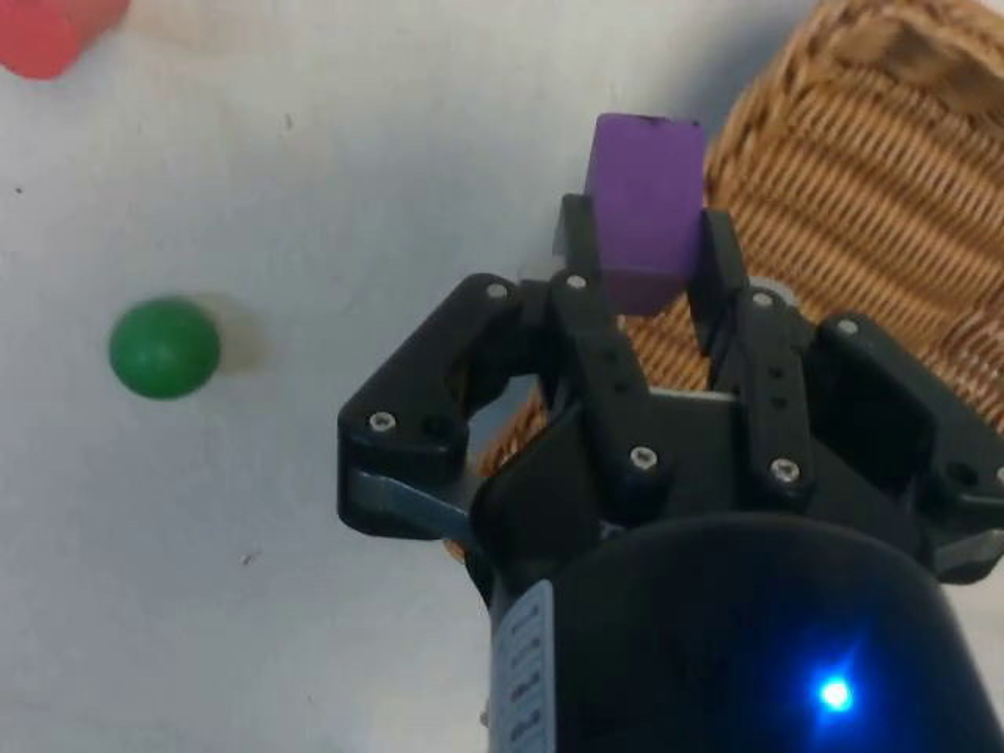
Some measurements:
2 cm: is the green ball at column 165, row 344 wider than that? Yes
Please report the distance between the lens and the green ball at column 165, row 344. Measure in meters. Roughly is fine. About 0.39 m
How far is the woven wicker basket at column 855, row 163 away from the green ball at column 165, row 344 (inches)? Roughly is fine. About 11 in
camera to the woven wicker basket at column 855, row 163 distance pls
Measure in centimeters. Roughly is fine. About 38 cm
